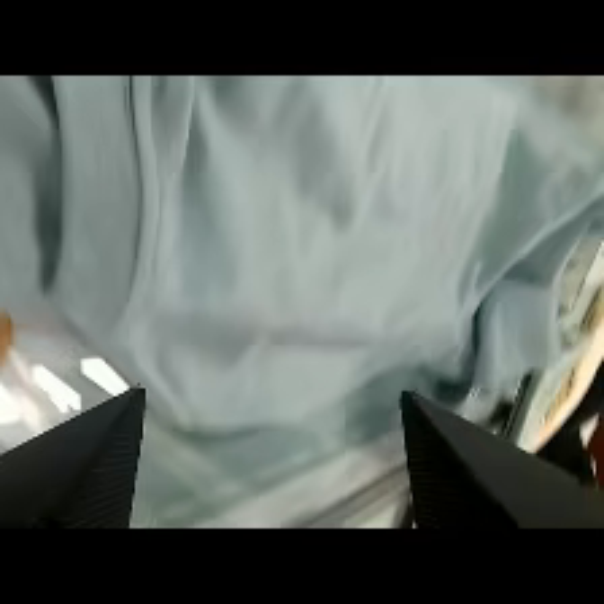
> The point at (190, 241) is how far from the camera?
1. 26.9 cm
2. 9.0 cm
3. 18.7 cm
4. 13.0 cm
1
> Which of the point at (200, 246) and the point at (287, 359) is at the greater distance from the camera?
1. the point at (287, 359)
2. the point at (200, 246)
1
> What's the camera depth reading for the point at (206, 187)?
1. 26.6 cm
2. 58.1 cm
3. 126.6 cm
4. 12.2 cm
1
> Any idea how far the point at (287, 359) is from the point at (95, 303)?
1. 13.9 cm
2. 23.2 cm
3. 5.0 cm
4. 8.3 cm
1
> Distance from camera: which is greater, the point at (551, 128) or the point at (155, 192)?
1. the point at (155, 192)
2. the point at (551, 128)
2
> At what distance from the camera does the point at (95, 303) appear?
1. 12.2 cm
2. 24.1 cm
2
